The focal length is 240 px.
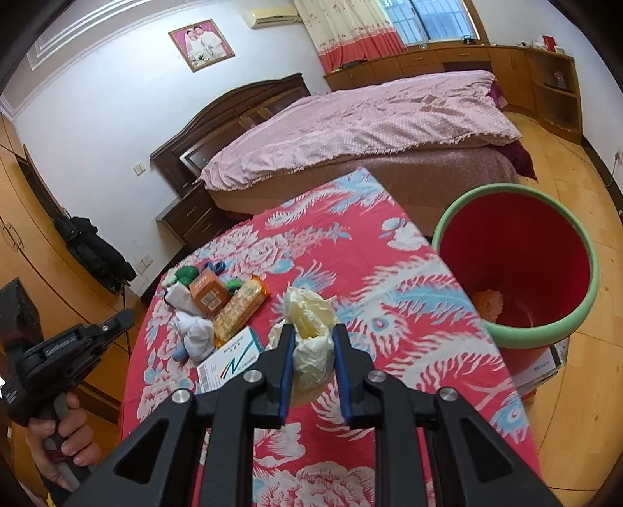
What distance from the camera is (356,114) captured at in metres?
1.08

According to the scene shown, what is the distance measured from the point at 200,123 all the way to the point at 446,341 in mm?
2413

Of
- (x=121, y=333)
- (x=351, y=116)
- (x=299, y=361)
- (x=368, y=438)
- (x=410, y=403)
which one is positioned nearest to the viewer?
(x=410, y=403)

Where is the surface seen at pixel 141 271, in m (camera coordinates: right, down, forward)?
(-1.511, 0.000, 1.726)

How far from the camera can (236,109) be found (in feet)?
6.31

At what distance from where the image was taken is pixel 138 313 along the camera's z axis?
138.6 centimetres

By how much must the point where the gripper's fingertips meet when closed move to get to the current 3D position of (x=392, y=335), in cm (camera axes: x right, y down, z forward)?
(6.9, 2.0, 6.7)

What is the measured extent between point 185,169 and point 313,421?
2232mm

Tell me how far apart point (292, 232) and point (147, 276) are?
2004 mm

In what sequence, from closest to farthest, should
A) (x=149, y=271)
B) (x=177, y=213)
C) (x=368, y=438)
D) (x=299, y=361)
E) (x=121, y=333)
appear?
(x=299, y=361) < (x=368, y=438) < (x=121, y=333) < (x=177, y=213) < (x=149, y=271)

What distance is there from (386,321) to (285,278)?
0.510ft

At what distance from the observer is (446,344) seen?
0.542ft

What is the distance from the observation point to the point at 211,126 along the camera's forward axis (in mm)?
1815

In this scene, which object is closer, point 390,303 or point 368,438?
point 368,438

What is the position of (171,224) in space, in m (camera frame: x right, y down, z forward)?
(-1.067, -0.352, 1.553)

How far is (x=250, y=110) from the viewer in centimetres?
200.4

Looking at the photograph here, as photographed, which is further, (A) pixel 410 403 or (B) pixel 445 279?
(B) pixel 445 279

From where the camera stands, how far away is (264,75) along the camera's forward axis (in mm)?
2032

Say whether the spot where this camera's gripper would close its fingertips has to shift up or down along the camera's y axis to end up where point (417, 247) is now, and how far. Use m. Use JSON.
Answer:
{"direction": "up", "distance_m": 0.063}

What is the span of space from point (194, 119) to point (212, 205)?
3.014 ft

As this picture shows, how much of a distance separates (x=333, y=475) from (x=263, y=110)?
2.73 metres

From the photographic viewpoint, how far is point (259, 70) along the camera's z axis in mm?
1966

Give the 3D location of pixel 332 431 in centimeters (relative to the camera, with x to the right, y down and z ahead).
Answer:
(1.6, 12.8, 16.0)

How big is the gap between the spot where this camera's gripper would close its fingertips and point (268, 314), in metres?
0.16

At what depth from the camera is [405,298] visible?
21.3cm

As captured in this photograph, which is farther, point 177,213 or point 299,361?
point 177,213

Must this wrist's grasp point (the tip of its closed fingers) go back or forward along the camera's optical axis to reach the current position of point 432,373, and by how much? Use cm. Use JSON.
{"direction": "forward", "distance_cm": 2.7}
